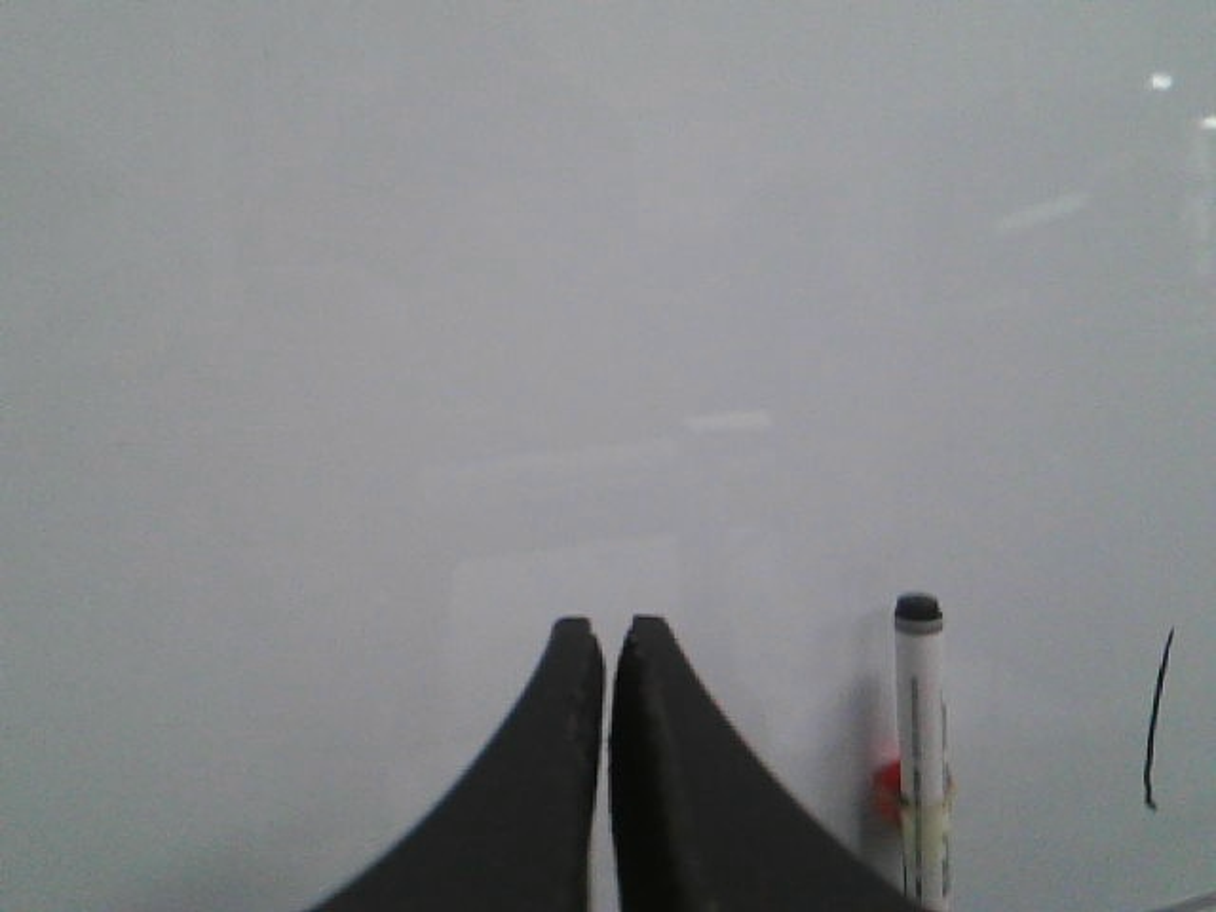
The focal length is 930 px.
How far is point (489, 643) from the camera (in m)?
0.28
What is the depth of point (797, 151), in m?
0.29
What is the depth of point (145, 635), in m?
0.25
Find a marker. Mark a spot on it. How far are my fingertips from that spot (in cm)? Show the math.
Where the fingertips would meet: at (605, 684), depth ≈ 11.6 cm
Marker: at (922, 751), depth ≈ 30.2 cm
Forward = object depth − fingertip depth = 30.2 − 11.6 = 18.6 cm
Right of the fingertips ≈ 10.1 cm
Down from the fingertips ≈ 7.4 cm
Total distance = √(forward² + right² + down²) = √(18.6² + 10.1² + 7.4²) = 22.4 cm
